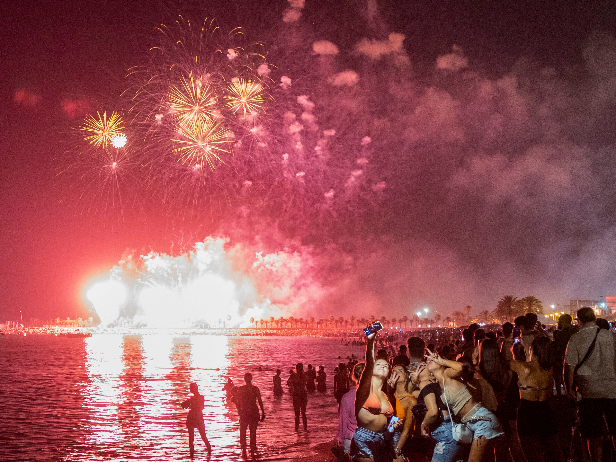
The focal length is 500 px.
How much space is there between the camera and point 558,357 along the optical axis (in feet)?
28.0

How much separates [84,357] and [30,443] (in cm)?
6208

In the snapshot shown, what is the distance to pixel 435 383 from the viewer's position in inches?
212

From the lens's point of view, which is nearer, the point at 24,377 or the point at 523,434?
the point at 523,434

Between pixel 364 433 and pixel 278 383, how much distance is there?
19.4m

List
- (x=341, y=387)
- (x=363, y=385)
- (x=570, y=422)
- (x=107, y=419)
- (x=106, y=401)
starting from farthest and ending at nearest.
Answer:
(x=106, y=401), (x=107, y=419), (x=341, y=387), (x=570, y=422), (x=363, y=385)

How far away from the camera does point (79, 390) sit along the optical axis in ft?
99.1

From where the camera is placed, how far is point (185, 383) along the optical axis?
32.8 m

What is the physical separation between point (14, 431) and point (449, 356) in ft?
50.4

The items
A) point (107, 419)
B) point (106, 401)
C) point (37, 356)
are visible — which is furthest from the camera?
point (37, 356)

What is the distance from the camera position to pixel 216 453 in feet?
42.3

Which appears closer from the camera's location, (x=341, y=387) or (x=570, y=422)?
(x=570, y=422)

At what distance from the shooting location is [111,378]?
3870cm

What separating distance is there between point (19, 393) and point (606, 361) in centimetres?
3209

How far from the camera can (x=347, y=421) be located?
17.5ft

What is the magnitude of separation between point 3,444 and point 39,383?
22861 mm

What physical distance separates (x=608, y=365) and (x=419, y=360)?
7.14 ft

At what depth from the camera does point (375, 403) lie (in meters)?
4.99

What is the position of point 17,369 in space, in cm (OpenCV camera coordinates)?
(-2807, 1344, 4883)

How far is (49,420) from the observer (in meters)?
19.6

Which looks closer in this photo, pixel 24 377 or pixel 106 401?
pixel 106 401

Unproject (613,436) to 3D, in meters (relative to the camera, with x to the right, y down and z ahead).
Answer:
(3.59, 2.42, 5.89)

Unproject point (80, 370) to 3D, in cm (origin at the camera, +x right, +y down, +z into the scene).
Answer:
(-2115, 1303, 4697)
